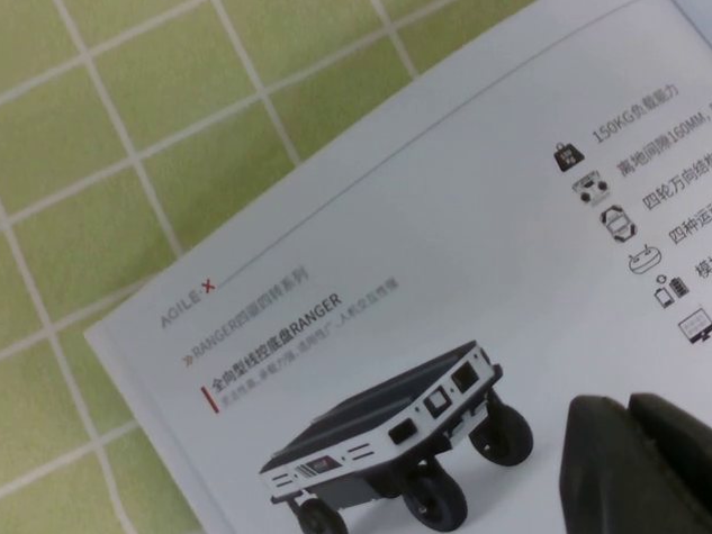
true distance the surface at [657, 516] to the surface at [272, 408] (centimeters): 15.7
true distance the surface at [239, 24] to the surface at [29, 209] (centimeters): 9.9
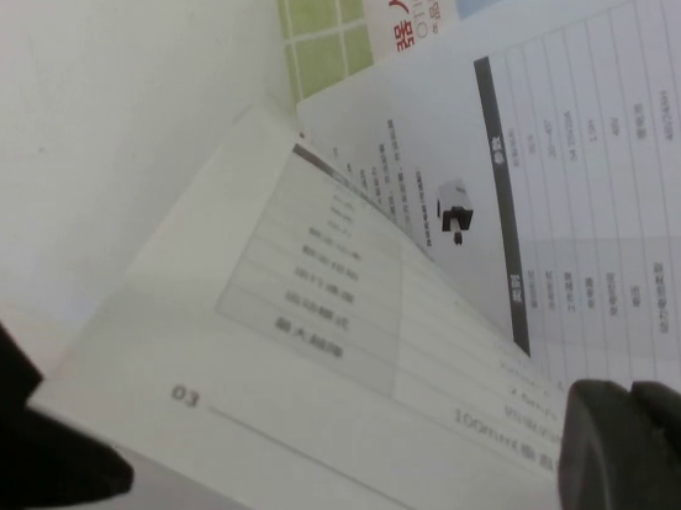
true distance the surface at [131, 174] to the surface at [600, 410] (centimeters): 28.5
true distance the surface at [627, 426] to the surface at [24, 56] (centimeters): 29.9
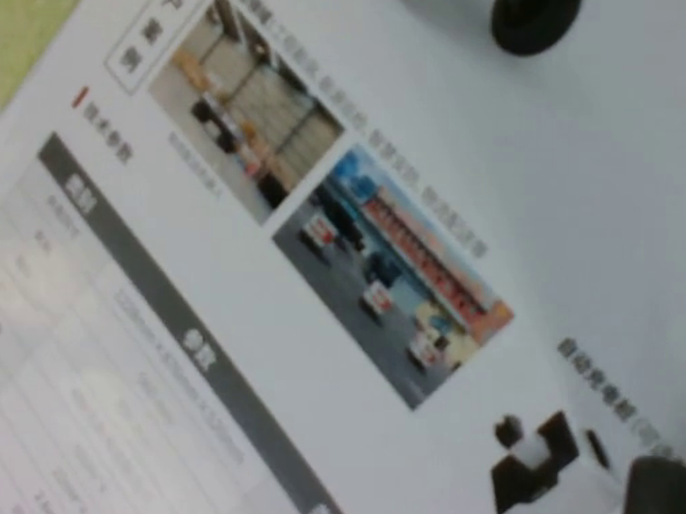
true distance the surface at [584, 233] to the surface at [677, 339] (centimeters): 2.4
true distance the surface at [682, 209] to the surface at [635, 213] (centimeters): 0.7
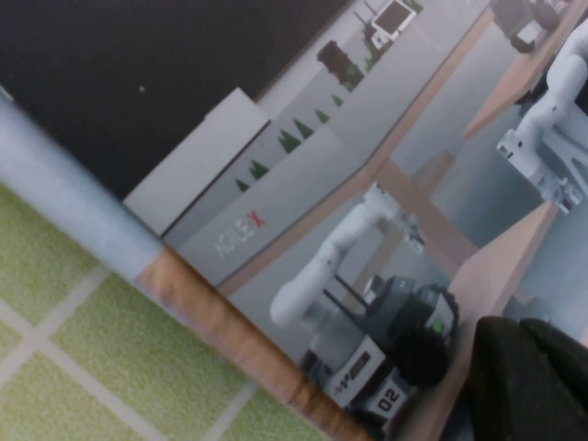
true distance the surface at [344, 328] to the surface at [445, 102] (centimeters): 6.1
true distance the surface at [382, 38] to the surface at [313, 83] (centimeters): 2.2
